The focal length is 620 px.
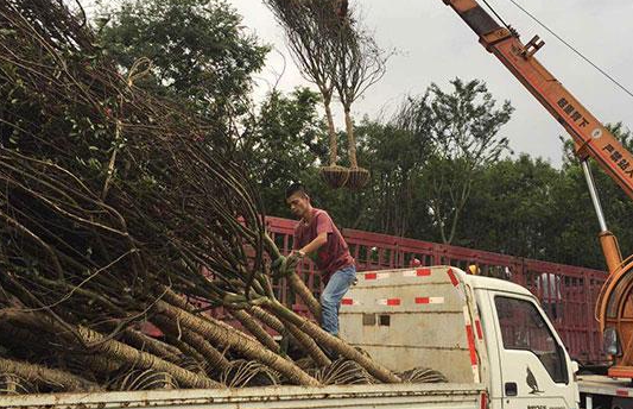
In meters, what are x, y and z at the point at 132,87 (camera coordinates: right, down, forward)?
(-1.03, -0.65, 3.49)

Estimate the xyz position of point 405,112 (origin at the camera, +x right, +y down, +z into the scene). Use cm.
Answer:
(233, -241, 1648)

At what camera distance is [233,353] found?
3783 millimetres

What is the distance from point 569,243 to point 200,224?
51.9 feet

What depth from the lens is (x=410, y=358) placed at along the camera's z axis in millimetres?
4717

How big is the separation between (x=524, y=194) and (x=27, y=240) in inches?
768

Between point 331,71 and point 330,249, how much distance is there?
446cm

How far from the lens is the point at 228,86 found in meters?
4.23

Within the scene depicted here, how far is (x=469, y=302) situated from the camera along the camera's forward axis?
14.4 feet

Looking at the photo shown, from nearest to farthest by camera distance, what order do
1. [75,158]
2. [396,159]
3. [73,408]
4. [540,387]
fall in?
[73,408] → [75,158] → [540,387] → [396,159]

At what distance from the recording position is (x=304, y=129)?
15.1 meters

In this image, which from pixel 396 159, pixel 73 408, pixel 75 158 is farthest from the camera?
pixel 396 159

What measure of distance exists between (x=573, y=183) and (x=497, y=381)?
50.1ft

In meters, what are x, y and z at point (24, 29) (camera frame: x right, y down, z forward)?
(-1.43, -0.86, 3.06)

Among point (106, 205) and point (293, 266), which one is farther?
point (293, 266)

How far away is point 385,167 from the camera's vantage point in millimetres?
16346

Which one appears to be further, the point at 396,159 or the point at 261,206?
the point at 396,159

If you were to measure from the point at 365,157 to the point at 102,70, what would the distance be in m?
13.4

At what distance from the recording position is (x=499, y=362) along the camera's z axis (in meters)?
4.35

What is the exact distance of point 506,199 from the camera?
64.2 ft

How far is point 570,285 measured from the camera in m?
10.5

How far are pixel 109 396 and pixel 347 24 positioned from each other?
7.34m

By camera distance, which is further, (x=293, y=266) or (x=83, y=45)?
(x=293, y=266)
